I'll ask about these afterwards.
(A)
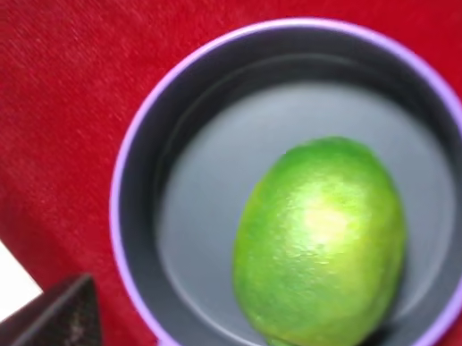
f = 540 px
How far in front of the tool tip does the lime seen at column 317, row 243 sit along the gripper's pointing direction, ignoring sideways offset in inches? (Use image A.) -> Approximately 2.4 inches.
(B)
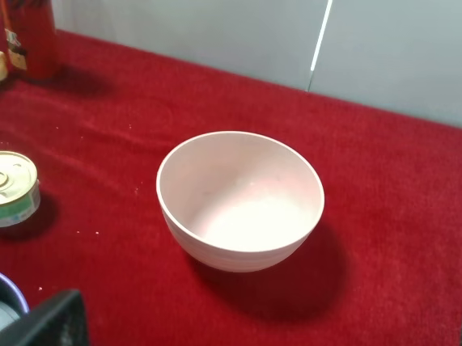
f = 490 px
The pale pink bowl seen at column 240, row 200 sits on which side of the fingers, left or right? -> Left.
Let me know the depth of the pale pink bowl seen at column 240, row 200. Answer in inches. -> Approximately 19.7 inches.
